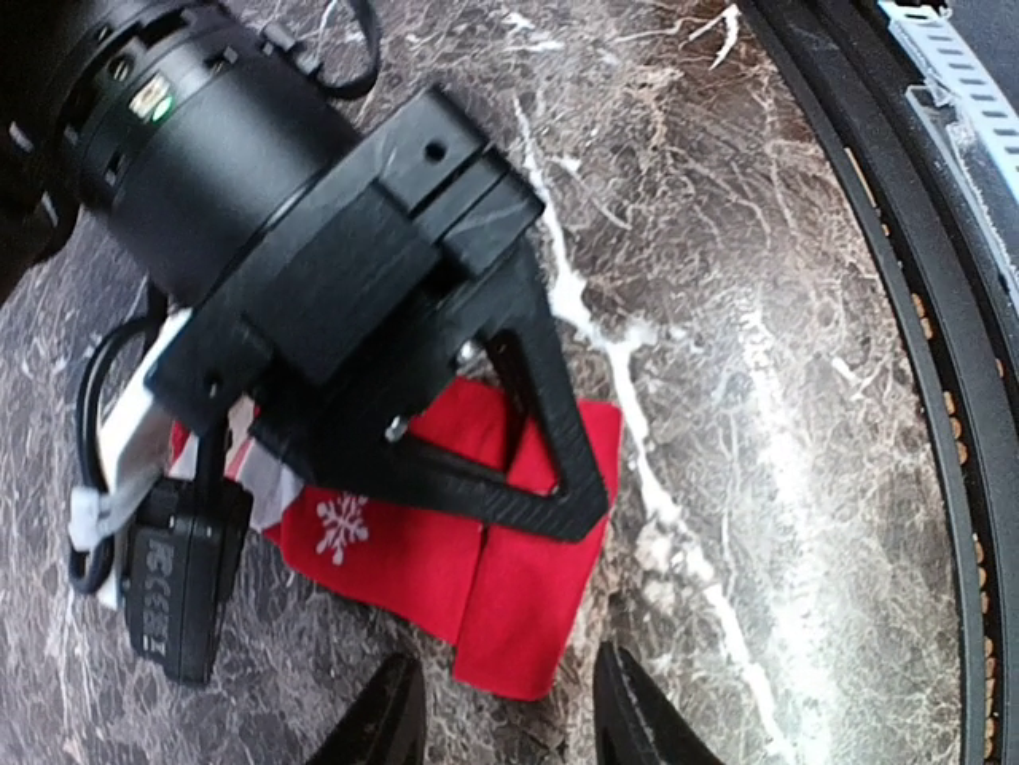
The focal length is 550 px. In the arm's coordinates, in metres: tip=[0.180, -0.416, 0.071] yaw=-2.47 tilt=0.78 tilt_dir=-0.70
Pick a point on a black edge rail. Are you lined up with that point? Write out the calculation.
Black edge rail: pixel (830, 51)
Going straight down, the gripper lands at: (540, 645)
Offset right in the image ≈ 0.150 m
Offset up in the image ≈ 0.227 m
Image right, in the arm's axes = (cos(yaw), sin(yaw)) = (cos(-2.47), sin(-2.47)) = (-0.783, -0.622)
Image up, in the arm's axes = (-sin(yaw), cos(yaw)) = (0.622, -0.783)
Move = offset right × image right + offset up × image up = 0.150 × (-0.783, -0.622) + 0.227 × (0.622, -0.783) = (0.024, -0.271) m
New position = tip + move = (0.180, -0.416) + (0.024, -0.271) = (0.204, -0.687) m
Distance to move = √(0.024² + (-0.271)²) = 0.272 m
Lined up (within 0.02 m)? 0.272 ≥ 0.02, so no
